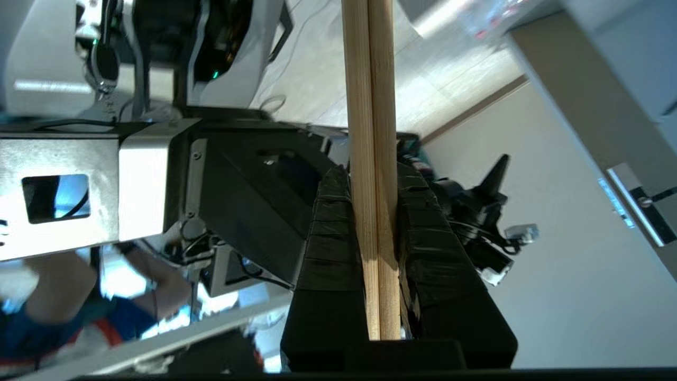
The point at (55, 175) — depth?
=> The point at (55, 175) is at a depth of 0.354 metres.
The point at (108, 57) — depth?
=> The point at (108, 57) is at a depth of 0.416 metres.
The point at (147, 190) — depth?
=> The point at (147, 190) is at a depth of 0.418 metres.
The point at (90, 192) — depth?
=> The point at (90, 192) is at a depth of 0.383 metres.
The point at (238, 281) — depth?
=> The point at (238, 281) is at a depth of 0.586 metres.
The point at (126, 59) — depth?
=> The point at (126, 59) is at a depth of 0.735 metres.
